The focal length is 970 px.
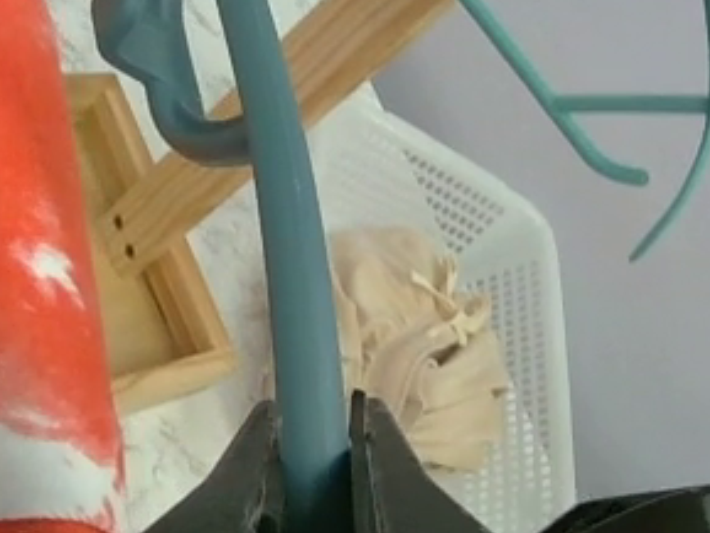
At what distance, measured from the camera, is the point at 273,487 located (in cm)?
11.4

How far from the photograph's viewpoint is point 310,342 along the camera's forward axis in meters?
0.118

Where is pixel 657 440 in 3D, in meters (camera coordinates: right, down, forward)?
(0.281, 0.163, 0.897)

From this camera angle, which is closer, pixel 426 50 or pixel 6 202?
pixel 6 202

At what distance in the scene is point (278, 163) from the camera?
0.129 m

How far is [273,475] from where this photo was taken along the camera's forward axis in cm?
11.7

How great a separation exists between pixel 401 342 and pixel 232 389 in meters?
0.130

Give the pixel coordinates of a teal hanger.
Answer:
(298, 271)

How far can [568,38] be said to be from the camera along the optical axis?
89.8cm

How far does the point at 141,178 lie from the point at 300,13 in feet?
1.223

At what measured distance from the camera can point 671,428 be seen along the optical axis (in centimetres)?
88.6

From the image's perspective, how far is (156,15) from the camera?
16.5 cm

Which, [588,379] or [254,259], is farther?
[588,379]

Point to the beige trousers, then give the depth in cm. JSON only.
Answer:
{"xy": [404, 352], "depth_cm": 70.1}

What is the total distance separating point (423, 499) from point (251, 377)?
62.9cm

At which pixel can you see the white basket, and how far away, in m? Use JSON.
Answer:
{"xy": [526, 264], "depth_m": 0.876}

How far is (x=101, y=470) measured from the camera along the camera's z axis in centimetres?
18.3

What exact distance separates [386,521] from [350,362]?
58.2 centimetres

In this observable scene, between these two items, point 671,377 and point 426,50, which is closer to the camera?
point 671,377

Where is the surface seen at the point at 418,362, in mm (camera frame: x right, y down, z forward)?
(46, 70, 699)
